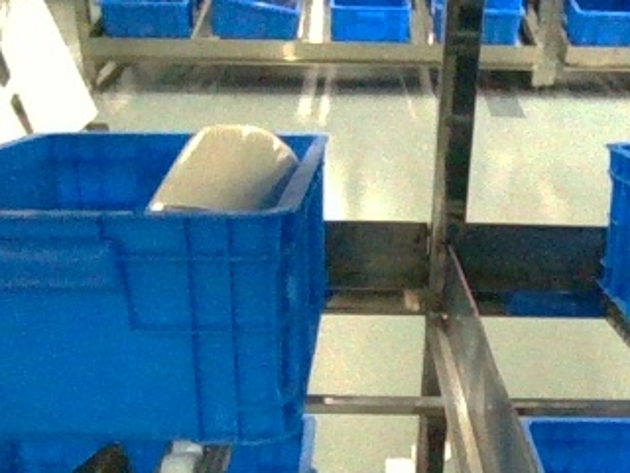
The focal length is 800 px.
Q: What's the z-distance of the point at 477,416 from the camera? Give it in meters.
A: Roughly 0.563 m.
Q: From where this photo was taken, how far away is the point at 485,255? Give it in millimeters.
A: Maybe 918 mm.
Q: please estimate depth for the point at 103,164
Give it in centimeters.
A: Maybe 92.8 cm.
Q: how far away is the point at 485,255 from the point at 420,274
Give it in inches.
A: Best guess: 3.2 in.
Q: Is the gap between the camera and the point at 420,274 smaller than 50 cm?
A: nope
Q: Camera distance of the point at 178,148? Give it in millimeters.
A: It's about 915 mm away.
